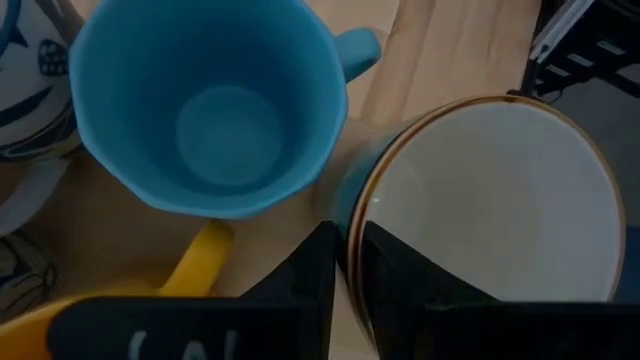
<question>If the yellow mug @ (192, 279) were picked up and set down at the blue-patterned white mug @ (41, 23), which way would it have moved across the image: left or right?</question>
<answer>left</answer>
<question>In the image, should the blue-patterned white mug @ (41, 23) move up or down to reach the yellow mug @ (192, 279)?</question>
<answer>down</answer>
